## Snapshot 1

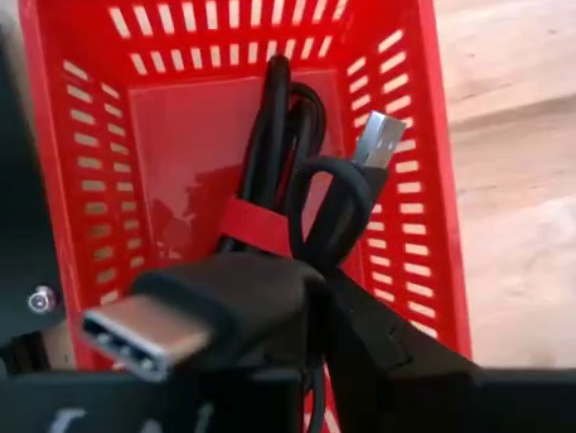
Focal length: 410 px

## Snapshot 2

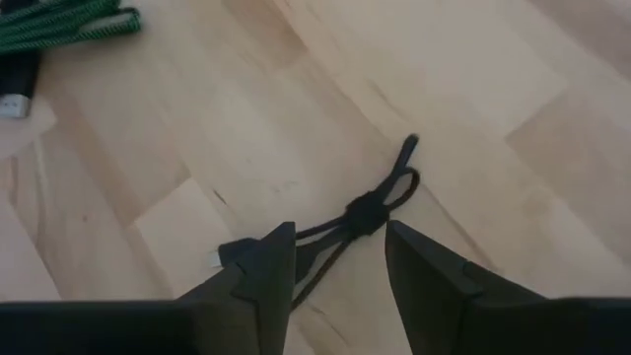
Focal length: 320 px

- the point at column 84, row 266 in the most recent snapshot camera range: 0.167 meters
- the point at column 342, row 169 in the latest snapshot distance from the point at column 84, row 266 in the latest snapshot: 0.145 meters
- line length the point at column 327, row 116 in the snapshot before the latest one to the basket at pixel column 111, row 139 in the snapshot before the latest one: 0.086 meters
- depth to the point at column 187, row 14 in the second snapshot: 0.191 meters
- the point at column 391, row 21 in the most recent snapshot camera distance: 0.177 meters
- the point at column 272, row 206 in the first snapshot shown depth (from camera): 0.145 meters
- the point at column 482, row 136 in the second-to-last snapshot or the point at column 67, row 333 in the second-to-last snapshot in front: the point at column 67, row 333 in the second-to-last snapshot
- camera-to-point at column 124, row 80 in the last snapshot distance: 0.186 meters
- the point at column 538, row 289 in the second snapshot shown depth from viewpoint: 0.144 meters
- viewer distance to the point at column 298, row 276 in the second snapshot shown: 0.148 meters
